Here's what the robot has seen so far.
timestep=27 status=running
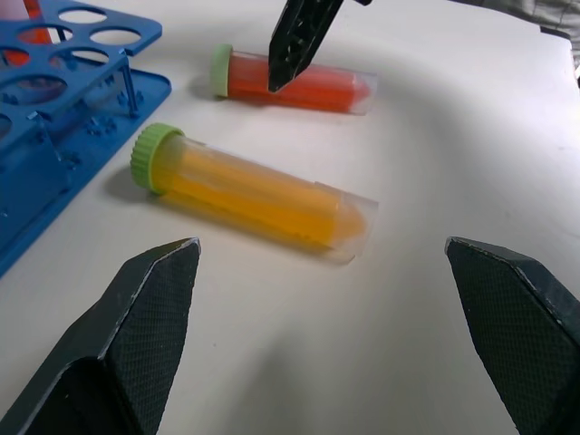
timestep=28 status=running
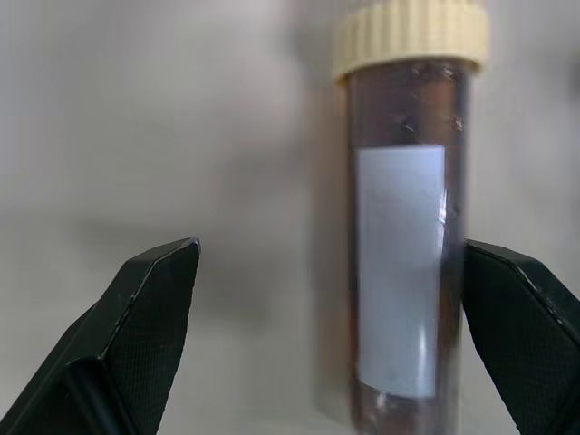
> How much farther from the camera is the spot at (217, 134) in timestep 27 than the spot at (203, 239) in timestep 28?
120 millimeters
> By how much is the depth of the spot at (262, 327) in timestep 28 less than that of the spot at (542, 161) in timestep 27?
140 millimeters
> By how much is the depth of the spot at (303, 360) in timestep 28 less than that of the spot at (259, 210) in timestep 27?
60 millimeters
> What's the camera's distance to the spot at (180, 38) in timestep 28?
99 millimeters
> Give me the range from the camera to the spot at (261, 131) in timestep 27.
233 millimeters
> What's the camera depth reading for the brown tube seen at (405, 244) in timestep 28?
79 millimeters
